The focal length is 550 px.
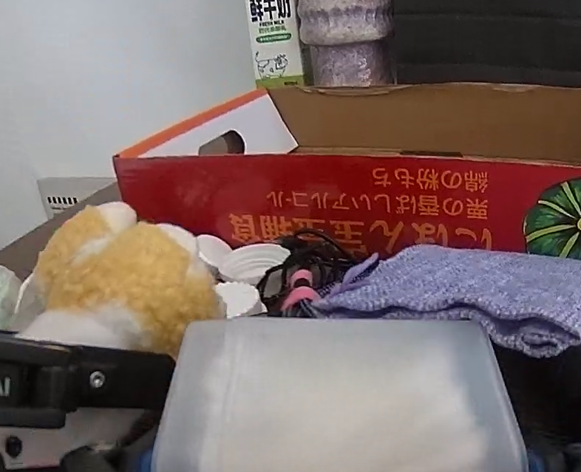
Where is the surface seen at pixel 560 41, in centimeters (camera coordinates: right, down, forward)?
(30.3, -23.2, 55.1)

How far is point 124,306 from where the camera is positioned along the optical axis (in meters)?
0.171

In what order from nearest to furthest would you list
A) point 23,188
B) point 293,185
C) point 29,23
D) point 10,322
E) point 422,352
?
point 422,352 < point 10,322 < point 293,185 < point 29,23 < point 23,188

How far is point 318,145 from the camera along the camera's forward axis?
539mm

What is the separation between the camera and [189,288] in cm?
18.4

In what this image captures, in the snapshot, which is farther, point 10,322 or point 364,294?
point 10,322

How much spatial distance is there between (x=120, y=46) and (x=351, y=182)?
2.930 feet

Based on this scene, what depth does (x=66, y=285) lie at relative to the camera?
0.178 meters

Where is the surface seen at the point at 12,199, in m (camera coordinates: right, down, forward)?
(-0.792, -0.119, 1.421)

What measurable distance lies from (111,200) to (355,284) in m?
0.377

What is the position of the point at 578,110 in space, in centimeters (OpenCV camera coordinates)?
(24.1, -11.2, 41.4)

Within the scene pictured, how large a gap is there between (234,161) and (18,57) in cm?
114.3

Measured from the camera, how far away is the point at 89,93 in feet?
3.637

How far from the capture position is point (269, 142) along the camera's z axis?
51.5 cm

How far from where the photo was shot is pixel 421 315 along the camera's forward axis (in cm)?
17.4

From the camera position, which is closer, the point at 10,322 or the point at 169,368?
the point at 169,368

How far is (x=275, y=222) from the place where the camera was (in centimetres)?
31.8

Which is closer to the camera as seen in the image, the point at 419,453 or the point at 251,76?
the point at 419,453

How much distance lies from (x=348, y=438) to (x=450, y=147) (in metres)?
0.420

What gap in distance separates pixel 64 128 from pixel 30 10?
0.983 ft

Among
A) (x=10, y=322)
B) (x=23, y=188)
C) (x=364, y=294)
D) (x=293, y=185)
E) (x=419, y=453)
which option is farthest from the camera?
(x=23, y=188)

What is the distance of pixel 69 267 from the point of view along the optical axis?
185mm

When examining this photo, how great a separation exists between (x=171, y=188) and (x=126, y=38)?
2.608ft
